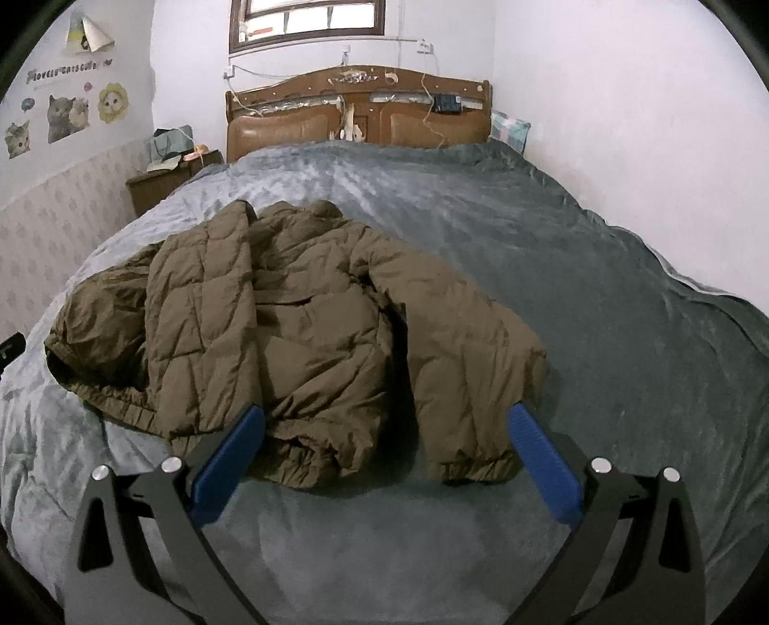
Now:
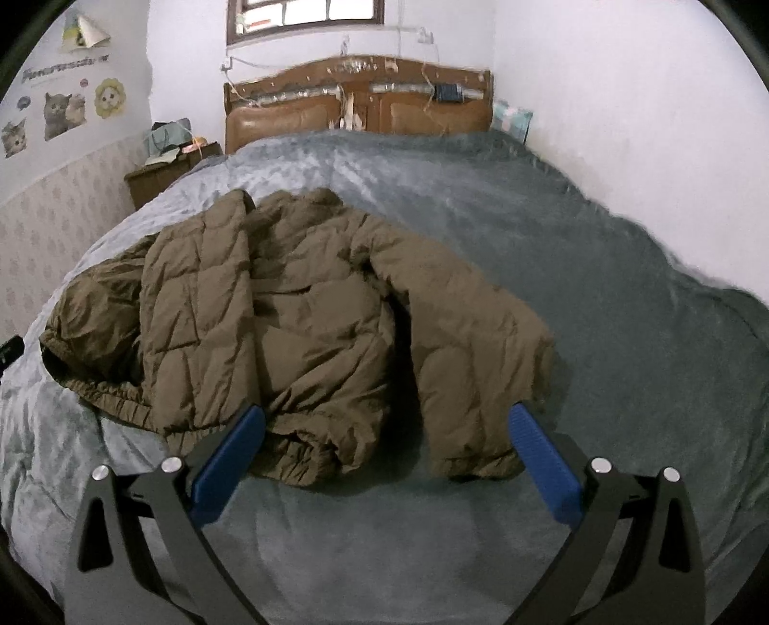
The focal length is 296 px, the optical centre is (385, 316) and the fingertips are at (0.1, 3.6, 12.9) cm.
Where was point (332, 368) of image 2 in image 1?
[332, 376]
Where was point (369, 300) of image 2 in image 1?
[367, 312]
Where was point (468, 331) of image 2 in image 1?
[461, 343]
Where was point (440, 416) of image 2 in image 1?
[435, 422]
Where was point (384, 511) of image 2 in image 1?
[384, 512]
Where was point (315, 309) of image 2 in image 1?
[315, 320]
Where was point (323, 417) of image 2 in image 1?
[324, 423]
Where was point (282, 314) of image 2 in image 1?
[284, 324]
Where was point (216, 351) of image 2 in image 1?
[220, 360]
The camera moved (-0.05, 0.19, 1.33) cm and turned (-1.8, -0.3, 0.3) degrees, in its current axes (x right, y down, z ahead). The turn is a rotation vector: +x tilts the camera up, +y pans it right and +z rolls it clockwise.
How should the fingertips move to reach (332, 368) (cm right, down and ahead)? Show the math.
In image 1: (332, 376)
Lens distortion: small
Without the rotation = (332, 376) rotated by (1.8, 0.3, -0.3) degrees = (334, 367)
Parallax in x = 334 - 332 = 2 px, too small to triangulate
Depth by eye ≈ 24.7 cm
Right of the camera = (x - centre x) * depth / focal length = (332 - 385) * 24.7 / 296 = -4.4 cm
Down from the camera = (y - centre y) * depth / focal length = (368 - 316) * 24.7 / 296 = 4.3 cm
Offset = (right, down, depth) - fingertips = (-4.4, 4.3, 24.7) - (0.1, 3.6, 12.9) = (-4.5, 0.7, 11.8) cm
If I closed now, would that point be between the fingertips? no
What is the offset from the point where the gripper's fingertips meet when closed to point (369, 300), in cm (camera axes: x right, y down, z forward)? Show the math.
In image 1: (367, 312)
Lens distortion: small
Without the rotation = (367, 312) rotated by (1.8, 0.3, -0.3) degrees = (368, 303)
Parallax in y = 303 - 300 = 3 px, too small to triangulate
Depth by eye ≈ 32.2 cm
Right of the camera = (x - centre x) * depth / focal length = (369 - 385) * 32.2 / 296 = -1.7 cm
Down from the camera = (y - centre y) * depth / focal length = (300 - 316) * 32.2 / 296 = -1.7 cm
Offset = (right, down, depth) - fingertips = (-1.7, -1.7, 32.2) - (0.1, 3.6, 12.9) = (-1.8, -5.3, 19.3) cm
If I closed now, would that point be between the fingertips? no
